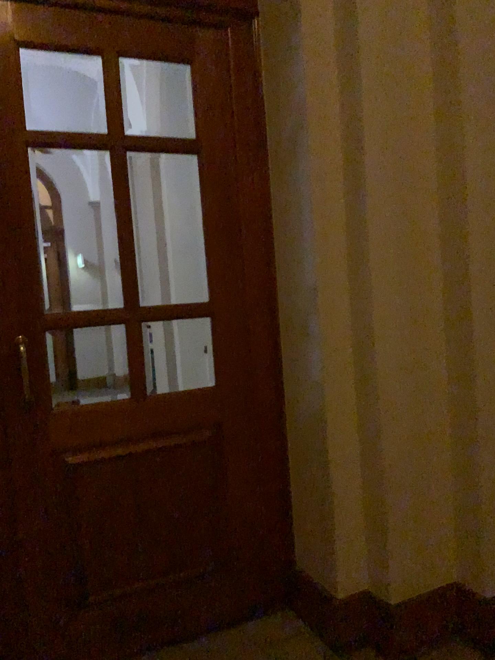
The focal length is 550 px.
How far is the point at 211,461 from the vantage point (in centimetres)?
241

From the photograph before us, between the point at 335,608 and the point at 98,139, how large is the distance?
2.11 meters

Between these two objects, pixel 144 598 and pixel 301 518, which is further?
pixel 301 518

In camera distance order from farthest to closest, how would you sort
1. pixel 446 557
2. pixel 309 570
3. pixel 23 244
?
pixel 309 570 > pixel 446 557 > pixel 23 244

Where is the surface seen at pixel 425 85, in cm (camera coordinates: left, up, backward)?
(-70, 93, -215)

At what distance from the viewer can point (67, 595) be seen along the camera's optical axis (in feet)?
7.11

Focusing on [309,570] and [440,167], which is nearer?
[440,167]

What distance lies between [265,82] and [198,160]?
17.9 inches

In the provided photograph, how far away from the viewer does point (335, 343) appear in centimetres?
219

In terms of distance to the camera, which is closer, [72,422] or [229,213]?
[72,422]

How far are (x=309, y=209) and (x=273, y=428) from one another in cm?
98

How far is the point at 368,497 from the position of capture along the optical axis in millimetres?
2176

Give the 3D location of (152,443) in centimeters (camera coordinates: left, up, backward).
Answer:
(40, -51, -230)

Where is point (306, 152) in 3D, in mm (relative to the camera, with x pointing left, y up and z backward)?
(-240, 677, -2176)

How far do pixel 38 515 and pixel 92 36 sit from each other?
1875 mm

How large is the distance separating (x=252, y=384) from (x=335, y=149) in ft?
3.45

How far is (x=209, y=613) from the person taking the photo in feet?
7.88

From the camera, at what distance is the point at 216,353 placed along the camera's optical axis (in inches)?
94.3

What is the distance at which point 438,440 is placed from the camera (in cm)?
219

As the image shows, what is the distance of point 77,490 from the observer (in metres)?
2.17

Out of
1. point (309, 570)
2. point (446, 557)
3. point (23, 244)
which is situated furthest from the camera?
point (309, 570)

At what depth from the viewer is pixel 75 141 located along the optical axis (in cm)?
212

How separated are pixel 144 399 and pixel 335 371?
2.61ft
